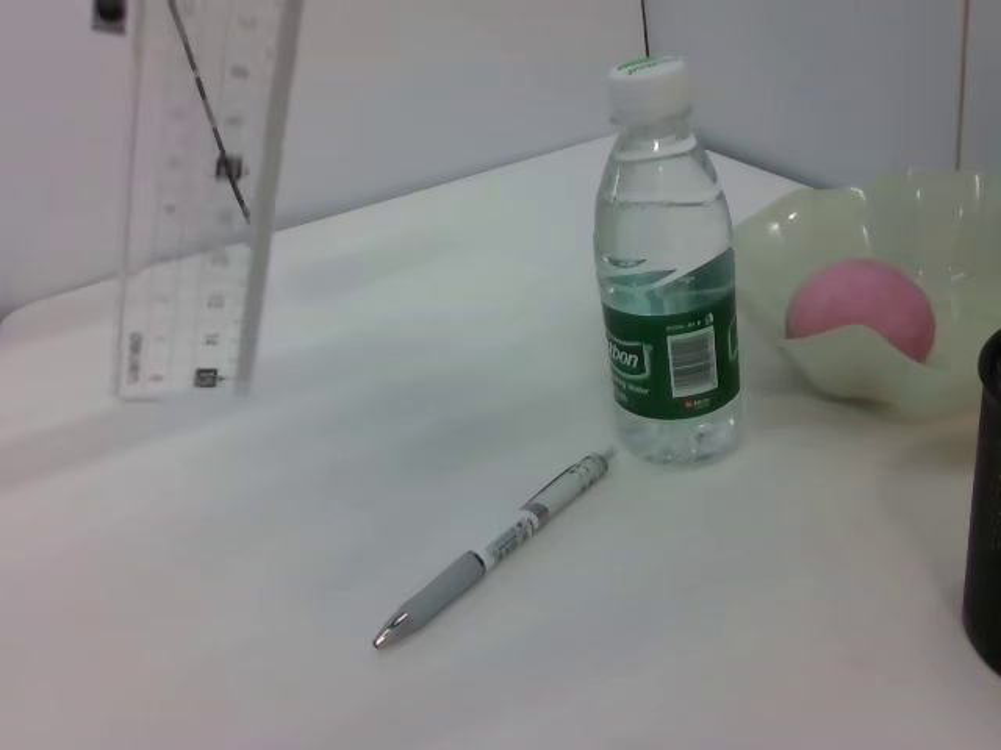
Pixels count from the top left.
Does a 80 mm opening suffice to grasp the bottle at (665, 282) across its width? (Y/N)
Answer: Y
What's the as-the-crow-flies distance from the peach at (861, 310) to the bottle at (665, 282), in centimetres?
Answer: That's roughly 10.7 cm.
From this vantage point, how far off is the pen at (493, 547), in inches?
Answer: It's roughly 15.9 in from the lens.
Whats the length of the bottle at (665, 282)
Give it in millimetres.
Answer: Best guess, 181 mm.
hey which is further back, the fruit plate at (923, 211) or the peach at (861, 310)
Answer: The fruit plate is the farther one.
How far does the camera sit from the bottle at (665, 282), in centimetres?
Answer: I'd estimate 39.7 cm.
